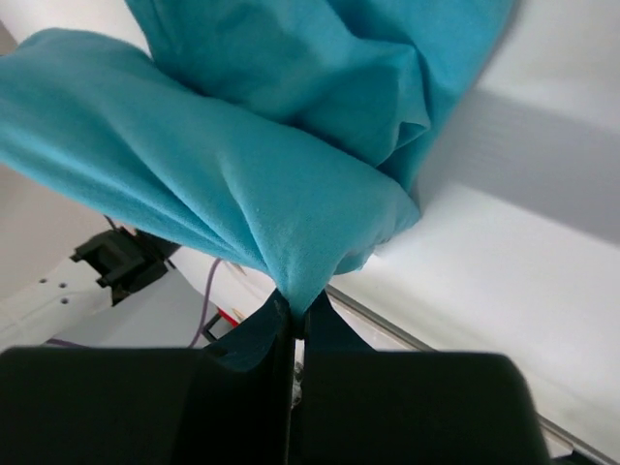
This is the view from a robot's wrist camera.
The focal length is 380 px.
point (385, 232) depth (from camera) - 165 mm
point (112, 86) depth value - 156 mm
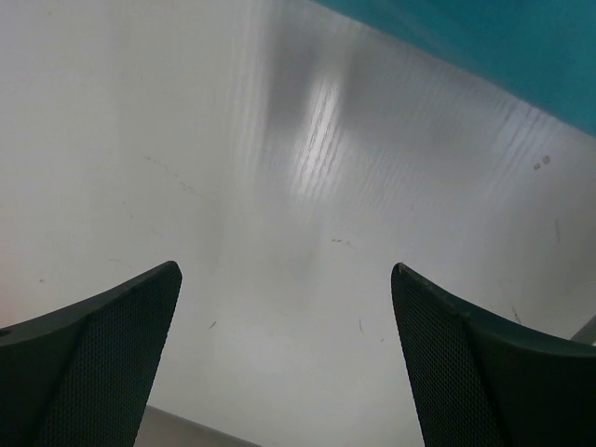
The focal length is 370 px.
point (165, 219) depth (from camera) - 262 mm
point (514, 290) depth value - 231 mm
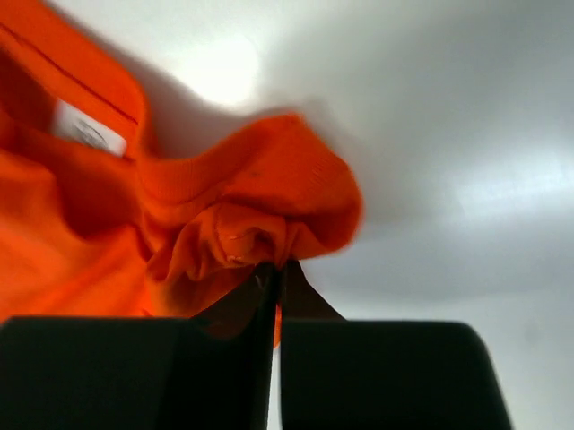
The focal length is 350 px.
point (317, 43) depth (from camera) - 115 mm
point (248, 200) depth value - 126 mm
